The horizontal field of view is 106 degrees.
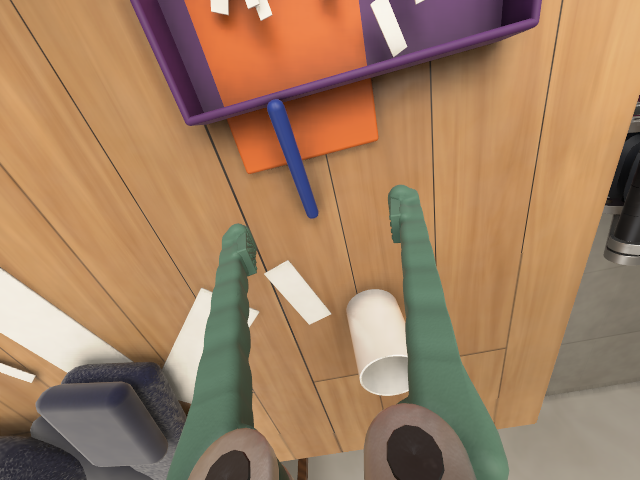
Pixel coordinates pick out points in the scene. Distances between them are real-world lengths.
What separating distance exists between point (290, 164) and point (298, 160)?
0.034ft

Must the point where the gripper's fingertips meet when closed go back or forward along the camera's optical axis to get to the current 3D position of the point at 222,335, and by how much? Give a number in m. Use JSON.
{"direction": "back", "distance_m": 0.089}

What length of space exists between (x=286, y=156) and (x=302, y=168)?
0.024 metres

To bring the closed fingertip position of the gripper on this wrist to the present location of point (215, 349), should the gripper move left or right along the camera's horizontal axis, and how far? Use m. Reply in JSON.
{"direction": "left", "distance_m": 0.033}

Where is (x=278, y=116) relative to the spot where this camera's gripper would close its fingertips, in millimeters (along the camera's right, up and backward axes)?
(-41, 110, -70)

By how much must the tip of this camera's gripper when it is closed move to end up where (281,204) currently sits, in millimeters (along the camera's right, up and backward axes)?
(-56, 38, -181)

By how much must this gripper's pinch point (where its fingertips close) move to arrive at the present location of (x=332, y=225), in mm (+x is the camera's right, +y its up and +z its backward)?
(20, 8, -199)

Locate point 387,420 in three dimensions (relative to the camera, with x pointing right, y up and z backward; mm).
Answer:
(13, -36, -48)

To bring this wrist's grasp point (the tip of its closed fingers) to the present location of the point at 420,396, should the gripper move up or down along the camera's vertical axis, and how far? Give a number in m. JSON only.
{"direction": "down", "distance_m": 0.048}

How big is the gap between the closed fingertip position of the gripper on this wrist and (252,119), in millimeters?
198

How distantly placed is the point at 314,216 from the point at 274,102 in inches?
5.96

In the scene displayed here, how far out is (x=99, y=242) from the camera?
375 millimetres

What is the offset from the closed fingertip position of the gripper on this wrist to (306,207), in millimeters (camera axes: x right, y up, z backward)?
(-18, 30, -158)

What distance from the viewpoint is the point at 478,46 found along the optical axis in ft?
0.866

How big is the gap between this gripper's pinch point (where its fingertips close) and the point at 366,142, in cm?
18.8

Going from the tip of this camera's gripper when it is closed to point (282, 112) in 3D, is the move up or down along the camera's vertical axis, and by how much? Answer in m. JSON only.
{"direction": "up", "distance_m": 0.114}

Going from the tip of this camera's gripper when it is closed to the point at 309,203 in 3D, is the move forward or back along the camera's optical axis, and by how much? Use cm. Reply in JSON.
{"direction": "forward", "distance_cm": 15.3}

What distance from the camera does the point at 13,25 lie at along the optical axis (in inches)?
10.10

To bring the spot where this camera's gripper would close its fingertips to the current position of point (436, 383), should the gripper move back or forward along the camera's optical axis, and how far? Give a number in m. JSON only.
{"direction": "back", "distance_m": 0.119}

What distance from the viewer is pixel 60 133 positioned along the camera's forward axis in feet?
0.999
